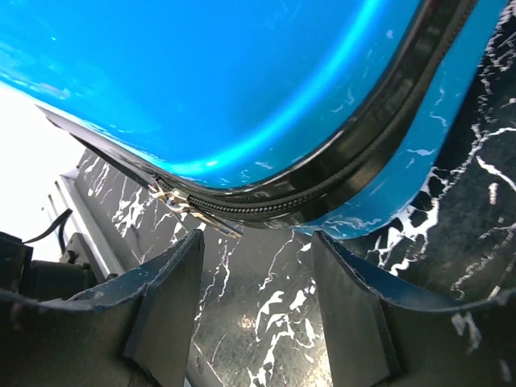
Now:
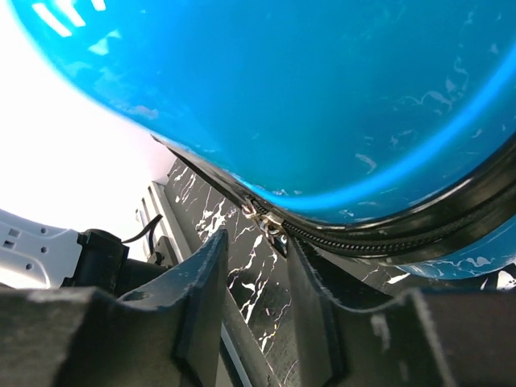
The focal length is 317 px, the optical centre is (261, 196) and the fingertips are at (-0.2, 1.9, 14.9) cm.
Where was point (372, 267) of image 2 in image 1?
[281, 233]
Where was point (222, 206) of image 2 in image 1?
[139, 195]
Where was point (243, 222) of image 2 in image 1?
[162, 209]
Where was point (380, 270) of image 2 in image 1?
[294, 239]
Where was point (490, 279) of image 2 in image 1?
[383, 235]
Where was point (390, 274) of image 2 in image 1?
[302, 241]
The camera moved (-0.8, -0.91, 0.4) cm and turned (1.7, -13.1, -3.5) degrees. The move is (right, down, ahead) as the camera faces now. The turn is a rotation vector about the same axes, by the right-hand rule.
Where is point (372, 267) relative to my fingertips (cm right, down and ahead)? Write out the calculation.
In image 1: (281, 233)
Lens distortion: too large to triangulate
Depth by eye ≈ 22.0 cm
Right of the camera = (x - centre x) · depth / focal length = (372 - 261) · 22.0 / 317 = 7.7 cm
Down from the camera = (y - centre y) · depth / focal length = (267 - 196) · 22.0 / 317 = 4.9 cm
Offset = (right, down, depth) - fingertips = (7.7, 4.9, 22.0) - (-0.2, 1.9, 14.9) = (7.9, 3.0, 7.1) cm
Would the fingertips close on that exact spot? no
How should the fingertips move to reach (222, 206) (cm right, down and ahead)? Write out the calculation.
In image 1: (139, 195)
Lens distortion: small
With the camera's turn undone = (139, 195) rotated by (-1.7, 13.1, 3.5) degrees = (217, 199)
Disparity in y = 199 - 206 = -7 px, too small to triangulate
Depth by eye ≈ 41.1 cm
Right of the camera = (x - centre x) · depth / focal length = (222 - 261) · 41.1 / 317 = -5.1 cm
Down from the camera = (y - centre y) · depth / focal length = (206 - 196) · 41.1 / 317 = 1.3 cm
Offset = (right, down, depth) - fingertips = (-5.1, 1.3, 41.1) - (-0.2, 1.9, 14.9) = (-4.9, -0.6, 26.2) cm
Would the fingertips close on that exact spot? no
